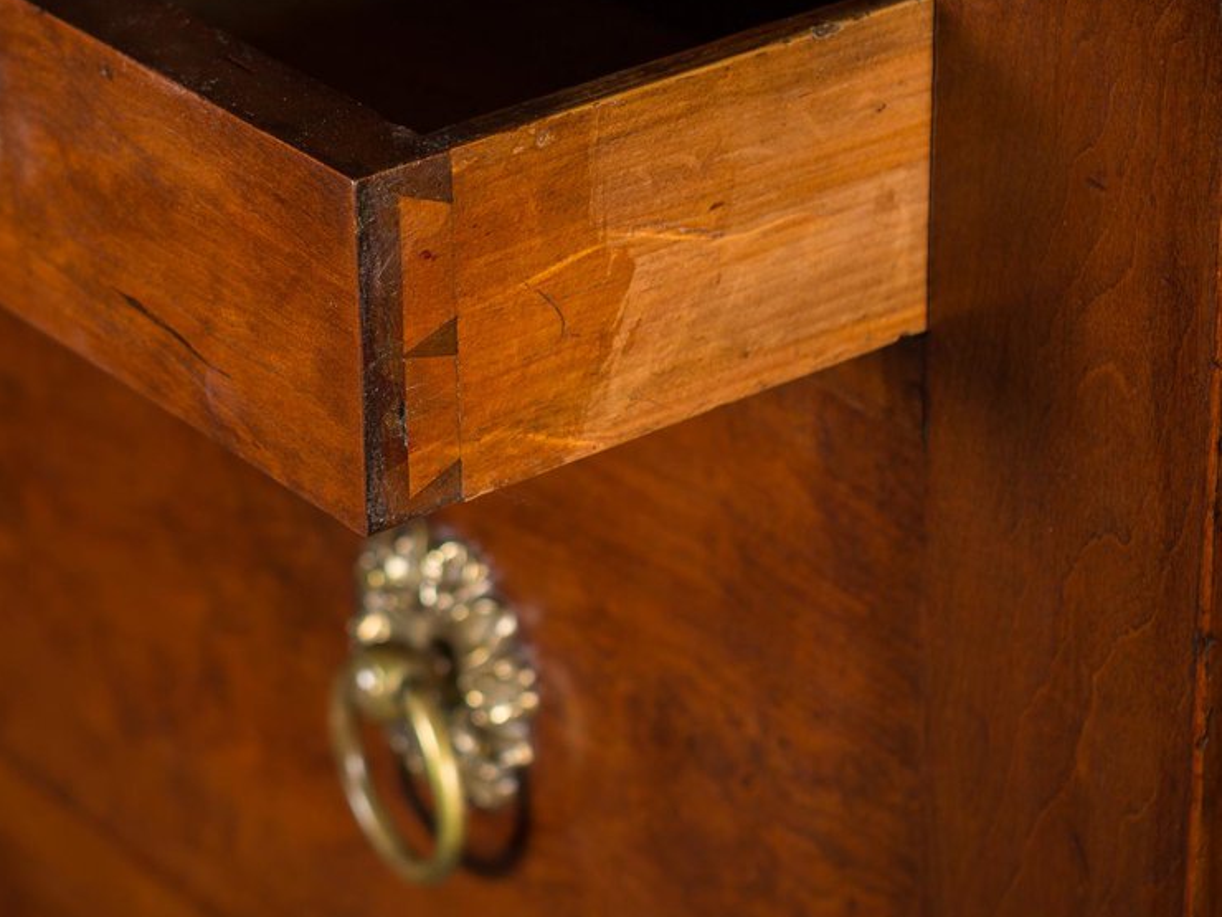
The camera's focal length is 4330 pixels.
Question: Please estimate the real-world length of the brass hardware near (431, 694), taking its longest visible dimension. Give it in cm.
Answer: Approx. 8.2 cm

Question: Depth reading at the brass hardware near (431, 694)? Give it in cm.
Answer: Approx. 98.3 cm

